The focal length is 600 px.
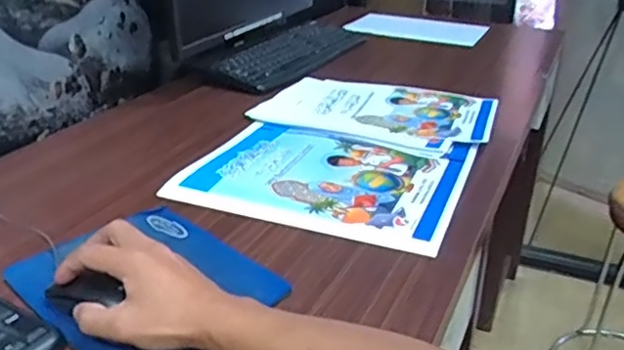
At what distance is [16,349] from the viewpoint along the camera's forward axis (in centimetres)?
44.3

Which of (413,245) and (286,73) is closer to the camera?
(413,245)

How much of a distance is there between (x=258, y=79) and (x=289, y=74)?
2.68 inches

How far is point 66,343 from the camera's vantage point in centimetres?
46.7

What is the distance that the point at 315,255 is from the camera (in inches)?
23.58

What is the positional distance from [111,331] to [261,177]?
32.9cm

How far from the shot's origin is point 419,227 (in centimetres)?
63.4

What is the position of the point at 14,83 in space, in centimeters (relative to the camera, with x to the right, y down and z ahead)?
(-40.4, -12.4, 82.0)

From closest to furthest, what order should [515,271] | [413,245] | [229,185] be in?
[413,245]
[229,185]
[515,271]

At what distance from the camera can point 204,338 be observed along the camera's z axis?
432mm

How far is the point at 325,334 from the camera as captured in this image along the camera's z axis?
40.9 centimetres

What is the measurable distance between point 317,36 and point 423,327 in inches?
32.86

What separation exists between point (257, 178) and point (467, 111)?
0.408m

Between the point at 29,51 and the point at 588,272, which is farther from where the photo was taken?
the point at 588,272

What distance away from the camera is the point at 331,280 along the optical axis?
574mm

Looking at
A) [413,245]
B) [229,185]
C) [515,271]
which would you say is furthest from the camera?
[515,271]

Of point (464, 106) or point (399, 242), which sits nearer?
point (399, 242)

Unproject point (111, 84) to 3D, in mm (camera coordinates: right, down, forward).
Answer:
(-330, -148, 990)

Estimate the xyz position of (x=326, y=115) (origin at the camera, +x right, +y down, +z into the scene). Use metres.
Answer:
(0.023, -0.094, 0.959)

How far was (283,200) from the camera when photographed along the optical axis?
2.237 ft

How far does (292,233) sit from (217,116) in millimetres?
372

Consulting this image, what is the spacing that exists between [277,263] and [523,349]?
127.7cm

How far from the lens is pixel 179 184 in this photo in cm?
71.8
